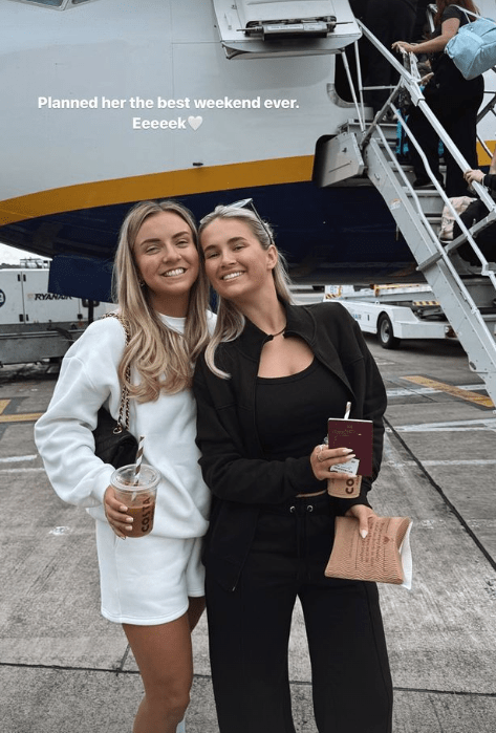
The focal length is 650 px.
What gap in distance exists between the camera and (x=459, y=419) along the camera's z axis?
746cm

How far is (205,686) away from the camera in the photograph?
271cm

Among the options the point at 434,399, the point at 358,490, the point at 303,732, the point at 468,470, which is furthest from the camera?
the point at 434,399

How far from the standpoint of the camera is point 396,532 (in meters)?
1.75

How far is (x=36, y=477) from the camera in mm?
5605

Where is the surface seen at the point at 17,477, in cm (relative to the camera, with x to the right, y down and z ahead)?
(-199, 96, 561)

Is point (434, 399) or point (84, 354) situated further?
point (434, 399)

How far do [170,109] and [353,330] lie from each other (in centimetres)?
451

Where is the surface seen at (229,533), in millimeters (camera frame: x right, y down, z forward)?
(-52, 461, 1794)

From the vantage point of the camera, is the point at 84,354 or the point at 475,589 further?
the point at 475,589

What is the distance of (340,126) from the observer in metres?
5.89

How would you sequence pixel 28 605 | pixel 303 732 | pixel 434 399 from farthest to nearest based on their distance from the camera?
pixel 434 399 > pixel 28 605 > pixel 303 732

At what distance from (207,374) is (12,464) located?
4823mm

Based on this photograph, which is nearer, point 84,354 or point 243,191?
point 84,354

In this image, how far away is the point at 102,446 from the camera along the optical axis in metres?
1.87

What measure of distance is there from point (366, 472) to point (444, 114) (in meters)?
4.24

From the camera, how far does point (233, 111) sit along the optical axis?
5.83 metres

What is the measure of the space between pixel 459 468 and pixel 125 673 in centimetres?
369

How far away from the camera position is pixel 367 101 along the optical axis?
659 cm

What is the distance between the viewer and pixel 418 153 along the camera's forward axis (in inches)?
199

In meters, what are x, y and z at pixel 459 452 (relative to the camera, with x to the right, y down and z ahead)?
(1.98, 0.81, 6.07)

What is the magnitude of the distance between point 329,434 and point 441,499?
11.7 ft

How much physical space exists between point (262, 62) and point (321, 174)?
1.10m
